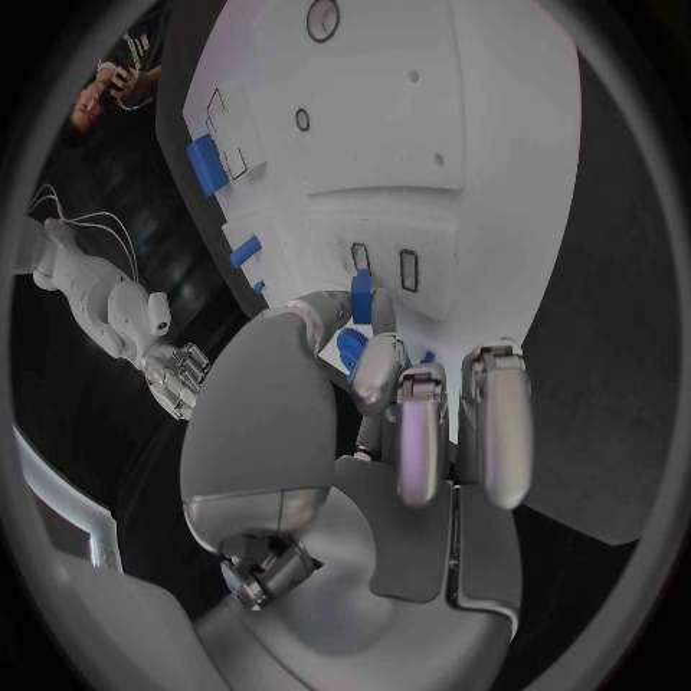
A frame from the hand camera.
* **depth reading for the surface at (481,206):** 0.071 m
* **which farther the surface at (382,202) vs the surface at (353,140):** the surface at (382,202)
* **the surface at (255,301) or the surface at (416,225) farther away:** the surface at (255,301)
* **the surface at (295,172) depth (from camera):** 0.117 m
